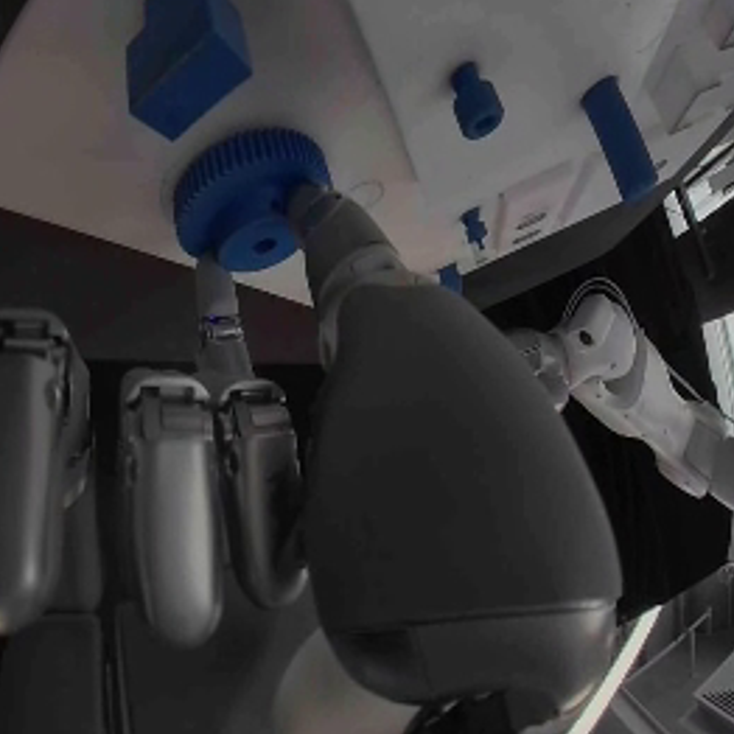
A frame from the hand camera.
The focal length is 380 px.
Query: Of pixel (228,12) and pixel (315,21), which has the smaller depth?
Result: That's pixel (228,12).
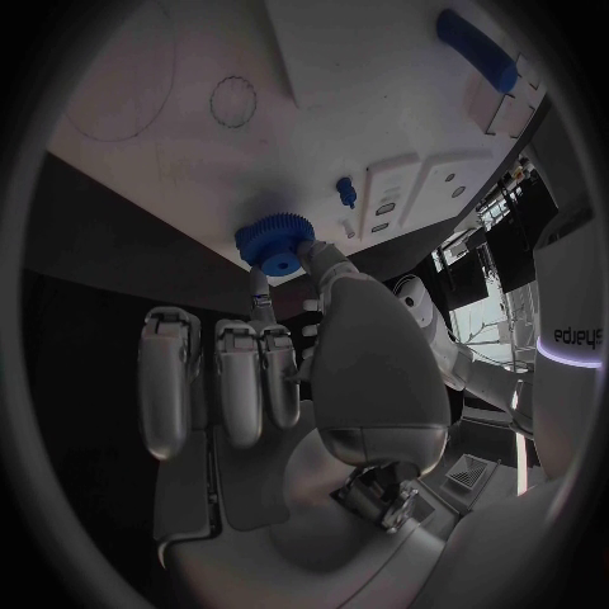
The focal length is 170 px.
Query: Of pixel (229,190) and pixel (320,231), which has the smaller depth?
Result: That's pixel (229,190).
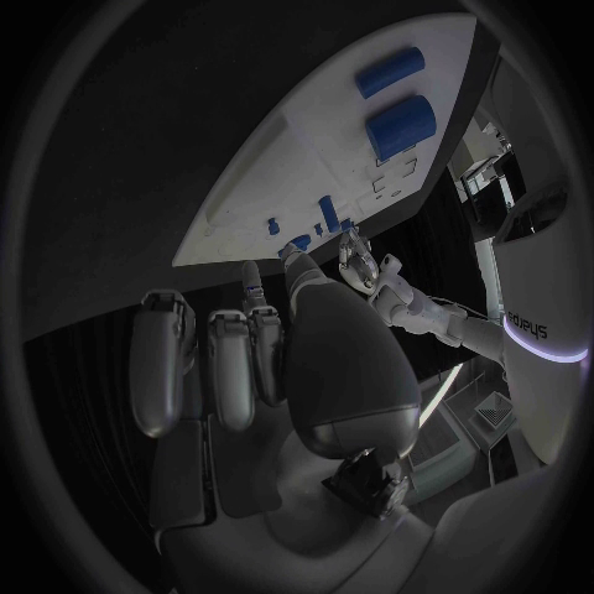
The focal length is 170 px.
Query: Of pixel (416,251) and pixel (266,192), which has the smaller depth?
Result: That's pixel (266,192).
